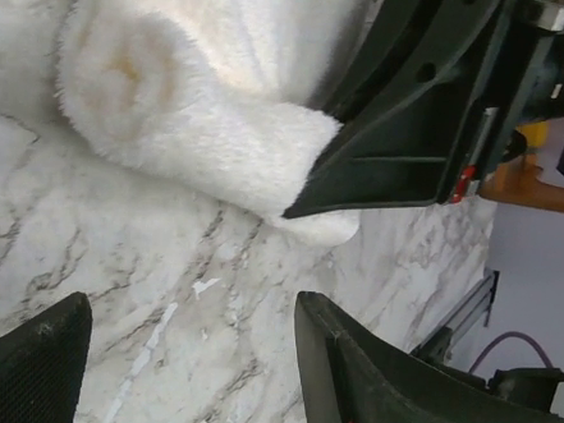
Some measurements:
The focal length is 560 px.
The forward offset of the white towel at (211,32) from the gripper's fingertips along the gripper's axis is 8 centimetres.
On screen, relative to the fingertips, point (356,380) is lower.
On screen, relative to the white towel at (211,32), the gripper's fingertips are lower.
